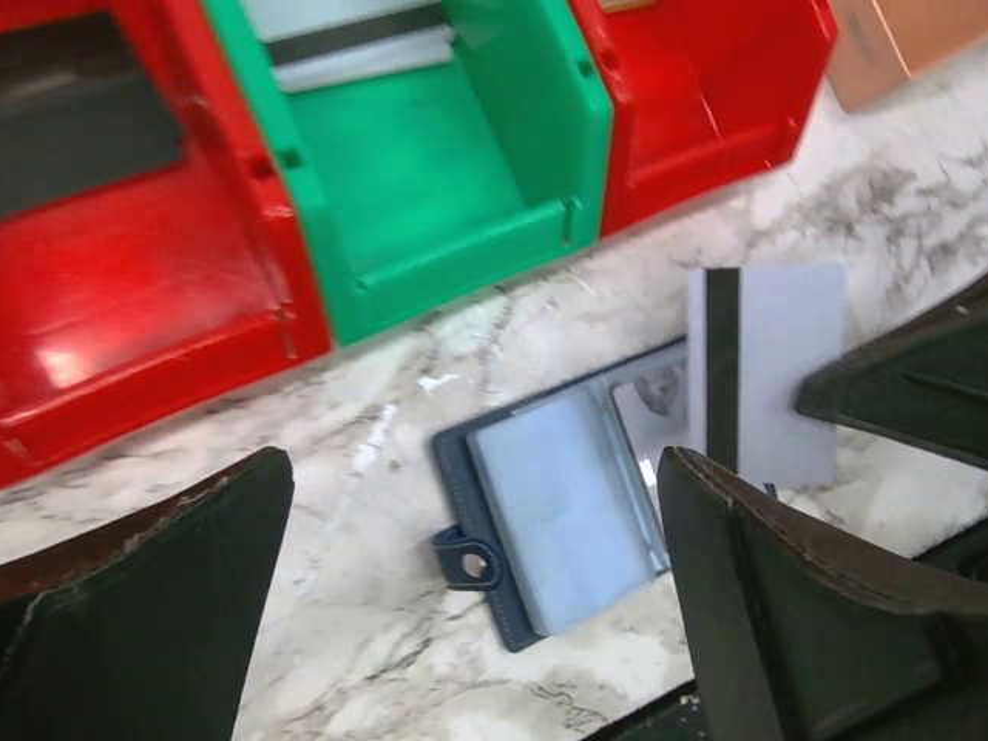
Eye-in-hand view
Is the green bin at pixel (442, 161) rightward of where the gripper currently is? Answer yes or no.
No.
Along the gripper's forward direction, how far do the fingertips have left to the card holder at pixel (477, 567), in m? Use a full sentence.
The forward offset of the card holder at pixel (477, 567) from the gripper's fingertips along the tool axis is 0.039 metres.
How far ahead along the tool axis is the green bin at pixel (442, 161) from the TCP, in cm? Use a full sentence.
Projected onto the approach axis, the distance from the fingertips to the green bin at pixel (442, 161) comes to 18.8 centimetres.
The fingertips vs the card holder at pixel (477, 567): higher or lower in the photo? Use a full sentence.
In the photo, the fingertips appear higher than the card holder at pixel (477, 567).
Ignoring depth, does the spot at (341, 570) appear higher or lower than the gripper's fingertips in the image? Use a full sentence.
In the image, the spot at (341, 570) appears lower than the gripper's fingertips.
